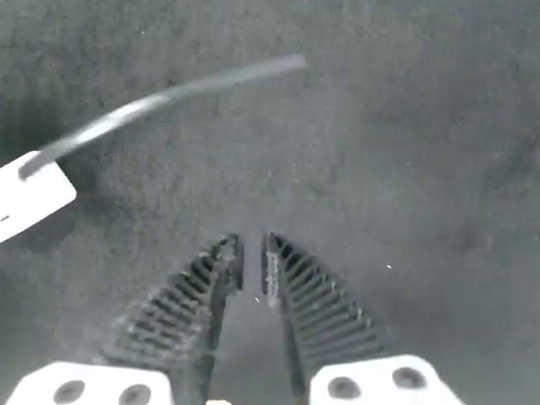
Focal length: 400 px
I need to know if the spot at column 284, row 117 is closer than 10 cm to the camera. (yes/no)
no

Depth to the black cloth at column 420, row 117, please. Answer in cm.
approximately 22.0 cm

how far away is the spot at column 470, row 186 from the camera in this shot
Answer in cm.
approximately 22.7 cm

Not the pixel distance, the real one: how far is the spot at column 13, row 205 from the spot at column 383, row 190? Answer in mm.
approximately 197 mm

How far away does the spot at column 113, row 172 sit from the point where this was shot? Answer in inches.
approximately 8.7 in

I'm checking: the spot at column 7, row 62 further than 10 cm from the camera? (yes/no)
yes

